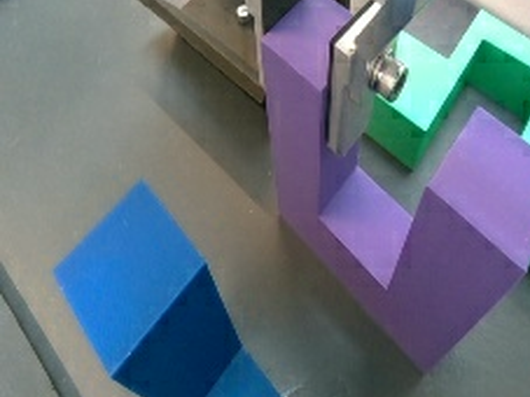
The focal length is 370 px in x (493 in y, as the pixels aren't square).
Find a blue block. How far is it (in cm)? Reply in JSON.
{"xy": [148, 302], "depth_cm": 9.3}
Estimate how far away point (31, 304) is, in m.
0.20
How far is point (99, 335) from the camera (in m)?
0.09
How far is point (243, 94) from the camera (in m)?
0.26
